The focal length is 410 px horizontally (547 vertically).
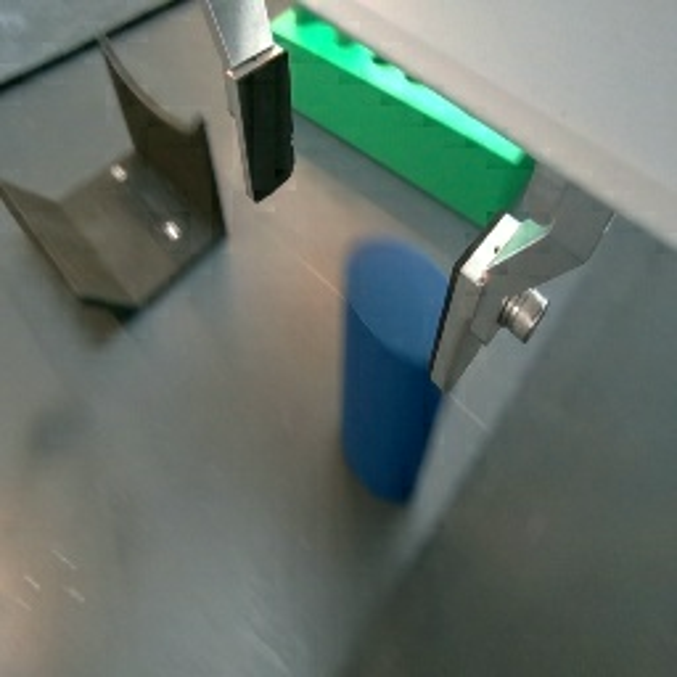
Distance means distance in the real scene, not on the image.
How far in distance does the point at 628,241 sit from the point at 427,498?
195mm

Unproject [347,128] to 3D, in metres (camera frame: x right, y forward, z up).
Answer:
(0.015, 0.355, 0.136)

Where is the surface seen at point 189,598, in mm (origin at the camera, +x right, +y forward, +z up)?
(-69, 199, -95)

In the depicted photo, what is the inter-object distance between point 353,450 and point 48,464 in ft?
0.565

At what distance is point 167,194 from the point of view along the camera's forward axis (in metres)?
0.324

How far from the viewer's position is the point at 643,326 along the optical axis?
21.0cm

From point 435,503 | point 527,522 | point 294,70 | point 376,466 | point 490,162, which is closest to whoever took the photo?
point 527,522

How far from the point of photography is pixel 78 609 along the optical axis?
19.7 centimetres

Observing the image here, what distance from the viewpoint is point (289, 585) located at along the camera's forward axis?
0.661 feet

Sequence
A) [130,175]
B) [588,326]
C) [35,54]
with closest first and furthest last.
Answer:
1. [588,326]
2. [130,175]
3. [35,54]

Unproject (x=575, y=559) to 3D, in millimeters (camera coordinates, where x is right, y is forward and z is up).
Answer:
(89, 148, -60)

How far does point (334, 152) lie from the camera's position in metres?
0.359

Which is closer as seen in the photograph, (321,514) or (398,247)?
(398,247)

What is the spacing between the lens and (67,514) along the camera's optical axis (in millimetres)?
218

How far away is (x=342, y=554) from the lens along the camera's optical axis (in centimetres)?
20.8

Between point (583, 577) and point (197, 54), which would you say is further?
point (197, 54)

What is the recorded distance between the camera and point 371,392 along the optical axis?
0.535ft

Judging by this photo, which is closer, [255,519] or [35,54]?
[255,519]

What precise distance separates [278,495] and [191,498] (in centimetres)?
4.7

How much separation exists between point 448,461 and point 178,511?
14.8 centimetres

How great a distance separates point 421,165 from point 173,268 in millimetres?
196

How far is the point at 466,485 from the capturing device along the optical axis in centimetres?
21.0
